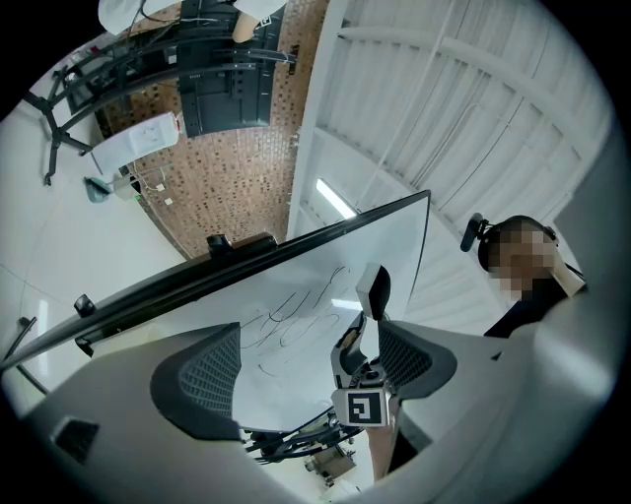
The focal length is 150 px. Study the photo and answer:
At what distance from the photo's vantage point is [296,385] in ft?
1.04

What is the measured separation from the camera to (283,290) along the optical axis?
0.664ft

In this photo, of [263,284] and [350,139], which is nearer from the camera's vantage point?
[263,284]

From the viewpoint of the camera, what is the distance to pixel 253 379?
0.22 m

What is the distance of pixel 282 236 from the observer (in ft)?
12.54

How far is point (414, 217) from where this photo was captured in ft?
1.31

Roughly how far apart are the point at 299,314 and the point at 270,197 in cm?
275.9

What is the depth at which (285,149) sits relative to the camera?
204.4cm

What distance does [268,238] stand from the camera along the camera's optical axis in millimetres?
166

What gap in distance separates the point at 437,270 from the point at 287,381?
2011 mm

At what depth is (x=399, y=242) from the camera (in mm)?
377

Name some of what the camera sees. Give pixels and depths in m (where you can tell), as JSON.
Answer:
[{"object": "brick wall", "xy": [228, 166], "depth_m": 1.752}, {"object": "ribbed metal roof", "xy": [474, 99]}]

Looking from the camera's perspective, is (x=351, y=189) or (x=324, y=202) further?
(x=324, y=202)

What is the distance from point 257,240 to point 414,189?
72.25 inches

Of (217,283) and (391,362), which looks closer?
(391,362)

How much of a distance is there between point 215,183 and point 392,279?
2.40m

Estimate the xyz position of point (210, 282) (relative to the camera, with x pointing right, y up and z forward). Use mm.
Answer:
(-109, -36, 138)

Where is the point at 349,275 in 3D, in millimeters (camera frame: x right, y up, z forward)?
(71, -51, 281)
